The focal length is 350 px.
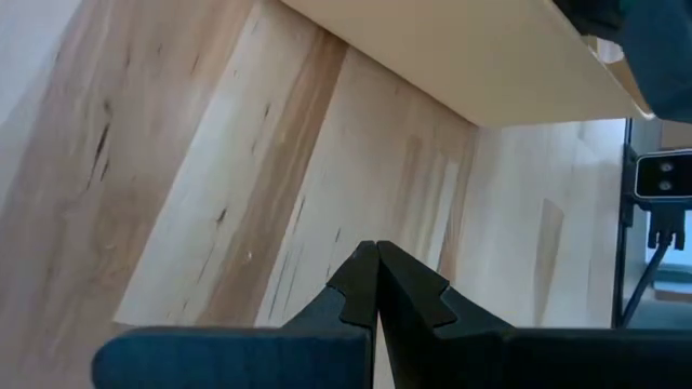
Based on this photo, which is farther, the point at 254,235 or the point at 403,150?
the point at 403,150

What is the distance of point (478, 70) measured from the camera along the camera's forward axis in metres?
0.148

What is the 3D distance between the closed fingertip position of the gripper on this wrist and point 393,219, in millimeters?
60

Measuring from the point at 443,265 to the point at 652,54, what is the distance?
0.397 ft

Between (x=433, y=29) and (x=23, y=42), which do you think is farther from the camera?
(x=433, y=29)

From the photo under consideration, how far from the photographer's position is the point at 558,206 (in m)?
0.263

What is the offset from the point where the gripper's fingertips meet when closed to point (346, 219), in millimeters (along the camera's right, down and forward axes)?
(-11, -9, 44)

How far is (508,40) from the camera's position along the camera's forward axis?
0.409 feet

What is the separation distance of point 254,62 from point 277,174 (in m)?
0.044

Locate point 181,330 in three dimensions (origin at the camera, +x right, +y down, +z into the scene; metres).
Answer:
(-0.017, 0.013, 0.034)

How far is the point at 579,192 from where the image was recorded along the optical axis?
0.284 m

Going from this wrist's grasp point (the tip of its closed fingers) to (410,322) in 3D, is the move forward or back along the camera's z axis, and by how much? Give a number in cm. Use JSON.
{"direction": "back", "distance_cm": 3.9}

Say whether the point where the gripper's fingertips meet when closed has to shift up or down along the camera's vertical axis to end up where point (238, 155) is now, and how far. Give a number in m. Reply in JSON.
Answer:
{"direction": "up", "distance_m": 0.035}

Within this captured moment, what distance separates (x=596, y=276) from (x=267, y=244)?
293 mm

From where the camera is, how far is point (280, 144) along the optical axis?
0.138m

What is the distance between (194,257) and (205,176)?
28 millimetres

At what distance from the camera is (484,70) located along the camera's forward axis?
147 millimetres

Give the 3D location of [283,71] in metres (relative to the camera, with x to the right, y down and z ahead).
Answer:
(-0.026, -0.051, 0.141)

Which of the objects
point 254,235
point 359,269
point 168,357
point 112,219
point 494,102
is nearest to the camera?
point 168,357

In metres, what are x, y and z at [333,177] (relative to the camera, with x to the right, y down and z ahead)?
(-0.006, -0.009, 0.151)

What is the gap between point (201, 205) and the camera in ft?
0.392

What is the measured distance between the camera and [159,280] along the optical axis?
0.111 meters

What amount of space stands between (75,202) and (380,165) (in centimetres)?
11.6

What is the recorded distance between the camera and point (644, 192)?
0.316 meters

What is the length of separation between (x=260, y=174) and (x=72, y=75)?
0.206ft

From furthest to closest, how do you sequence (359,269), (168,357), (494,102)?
1. (494,102)
2. (359,269)
3. (168,357)

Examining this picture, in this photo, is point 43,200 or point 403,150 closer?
point 43,200
